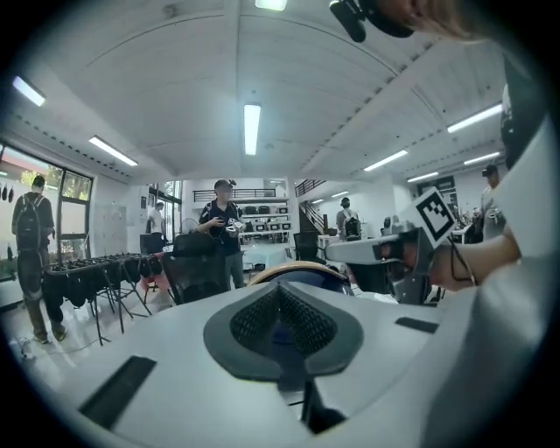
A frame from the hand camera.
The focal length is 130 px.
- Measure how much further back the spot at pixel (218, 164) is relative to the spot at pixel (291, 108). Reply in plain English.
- The extra depth of the spot at pixel (218, 164) over the spot at pixel (291, 108) is 1.52 meters.
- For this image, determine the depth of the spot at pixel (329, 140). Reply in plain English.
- The spot at pixel (329, 140) sits 2.46 meters from the camera.
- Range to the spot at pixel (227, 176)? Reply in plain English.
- Relative to the camera, the spot at pixel (227, 176) sits at a depth of 3.49 meters.
